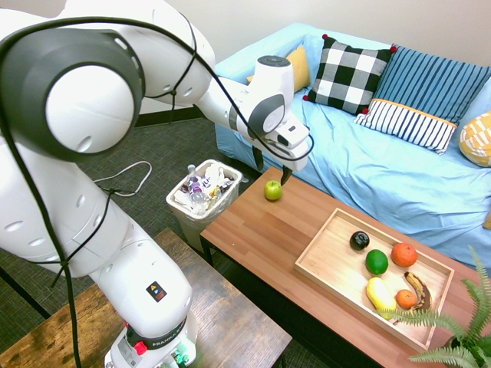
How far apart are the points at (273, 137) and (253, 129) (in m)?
0.125
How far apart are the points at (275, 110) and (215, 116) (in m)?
0.130
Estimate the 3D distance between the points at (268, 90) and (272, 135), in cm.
13.5
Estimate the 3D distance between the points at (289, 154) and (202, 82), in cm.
38.4
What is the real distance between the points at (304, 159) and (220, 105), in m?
0.250
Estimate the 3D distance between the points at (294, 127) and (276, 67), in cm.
15.3
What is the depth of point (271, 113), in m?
0.596
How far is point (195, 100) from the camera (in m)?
0.421
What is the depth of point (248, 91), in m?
0.599
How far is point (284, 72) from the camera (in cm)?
60.8
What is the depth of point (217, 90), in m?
0.622
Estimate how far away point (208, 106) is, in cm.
63.0
